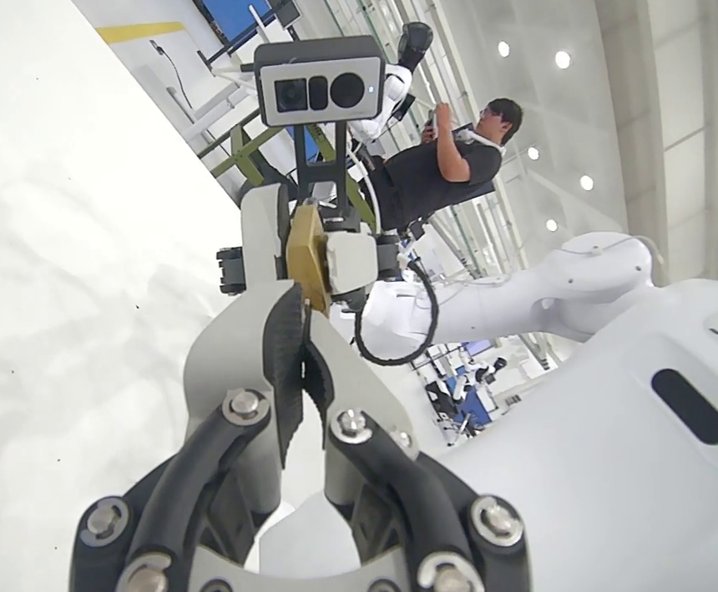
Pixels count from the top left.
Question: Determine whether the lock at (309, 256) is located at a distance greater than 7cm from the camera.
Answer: yes

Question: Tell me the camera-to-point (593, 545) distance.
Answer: It's 31.3cm away.

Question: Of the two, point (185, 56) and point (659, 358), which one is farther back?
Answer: Point (185, 56), I'd say.

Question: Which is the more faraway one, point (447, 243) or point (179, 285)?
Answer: My answer is point (447, 243).

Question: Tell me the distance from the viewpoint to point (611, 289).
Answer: Its depth is about 49.6cm.

